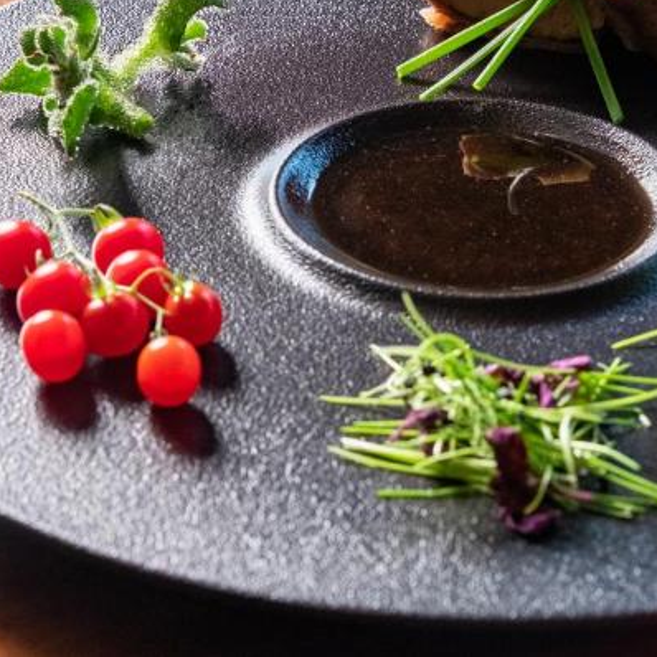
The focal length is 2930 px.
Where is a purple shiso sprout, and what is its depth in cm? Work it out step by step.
Position in the image: (515, 484)
Edges: (497, 426), (534, 535)
Span in pixels = sqrt((534 - 497)**2 + (535 - 426)**2) = 115 px
True span ~ 2.2 cm
Distance from the camera = focal length * true span / span in pixels = 2930 * 2.2 / 115 = 56.1 cm
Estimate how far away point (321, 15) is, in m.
0.75
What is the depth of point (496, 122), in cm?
70.9
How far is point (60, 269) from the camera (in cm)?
61.1
